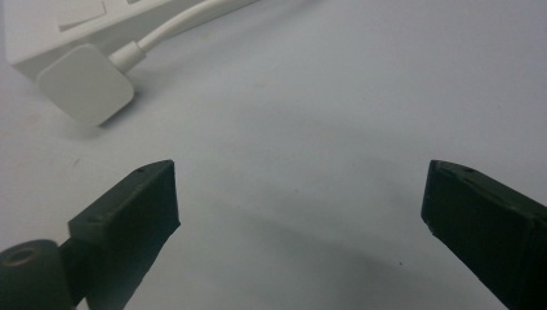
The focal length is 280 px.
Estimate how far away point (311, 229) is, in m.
0.133
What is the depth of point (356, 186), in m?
0.139
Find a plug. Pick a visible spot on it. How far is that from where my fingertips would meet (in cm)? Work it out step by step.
Where the fingertips would meet: at (295, 171), depth ≈ 11.2 cm
Plug: at (87, 84), depth ≈ 14.9 cm
Forward = object depth - fingertip depth = 14.9 - 11.2 = 3.7 cm
Right of the fingertips ≈ -10.8 cm
Down from the fingertips ≈ -4.4 cm
Straight-line distance = sqrt(forward^2 + right^2 + down^2) = sqrt(3.7^2 + (-10.8)^2 + (-4.4)^2) = 12.2 cm
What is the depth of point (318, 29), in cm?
18.1
